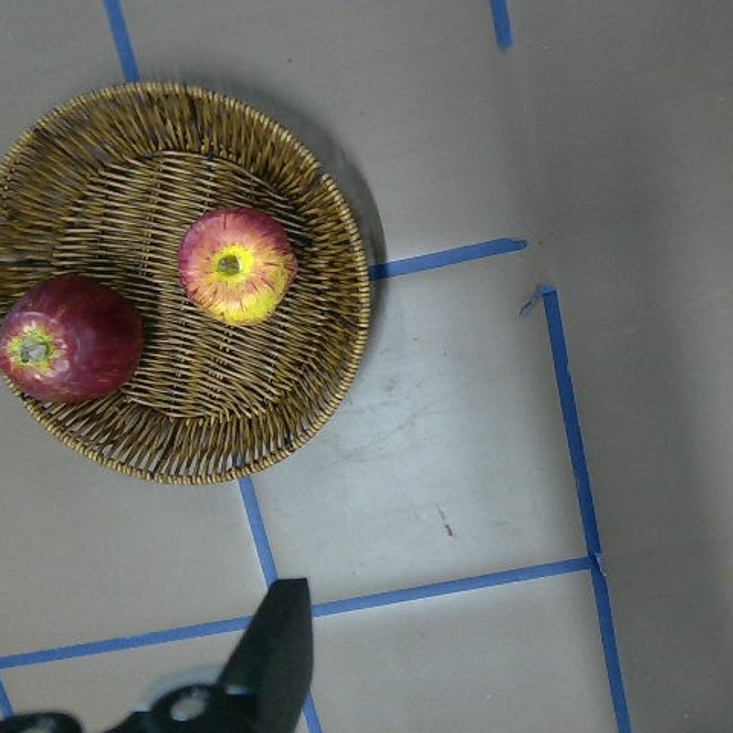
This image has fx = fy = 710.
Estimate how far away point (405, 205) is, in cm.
46.6
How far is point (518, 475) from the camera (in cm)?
50.3
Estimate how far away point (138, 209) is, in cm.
45.8
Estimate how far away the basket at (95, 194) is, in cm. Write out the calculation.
Real span ≈ 24.8 cm
Opposite edges: (172, 84), (172, 481)
Span in the image = 481 - 84 = 397 px
Depth = focal length × real span / span in the image = 710 × 24.8 / 397 = 44.4 cm
